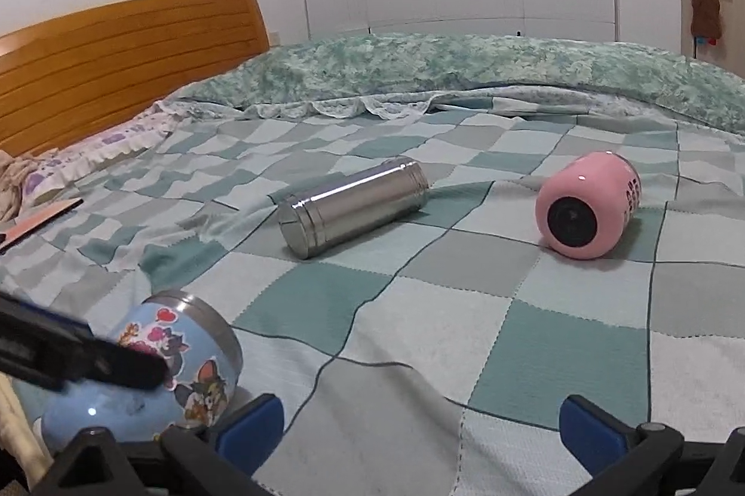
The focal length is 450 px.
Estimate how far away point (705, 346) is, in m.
0.246
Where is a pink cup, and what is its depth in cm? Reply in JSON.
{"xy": [589, 203], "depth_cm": 33.9}
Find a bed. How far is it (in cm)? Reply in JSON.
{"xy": [541, 340], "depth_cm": 27.9}
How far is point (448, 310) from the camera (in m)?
0.310
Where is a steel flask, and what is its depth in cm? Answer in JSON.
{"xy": [352, 215], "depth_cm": 41.3}
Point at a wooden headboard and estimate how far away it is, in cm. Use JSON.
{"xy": [92, 49], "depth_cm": 109.5}
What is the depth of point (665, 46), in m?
1.520
